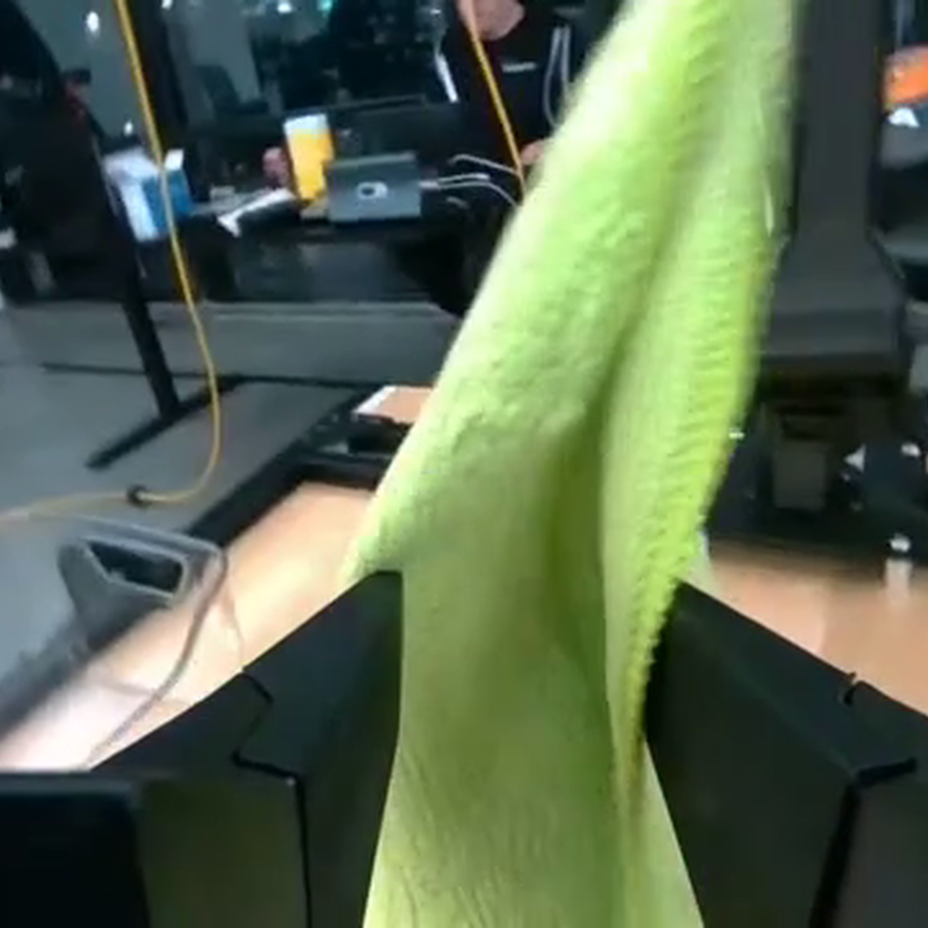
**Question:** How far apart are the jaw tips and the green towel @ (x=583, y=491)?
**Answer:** 0.7 in.

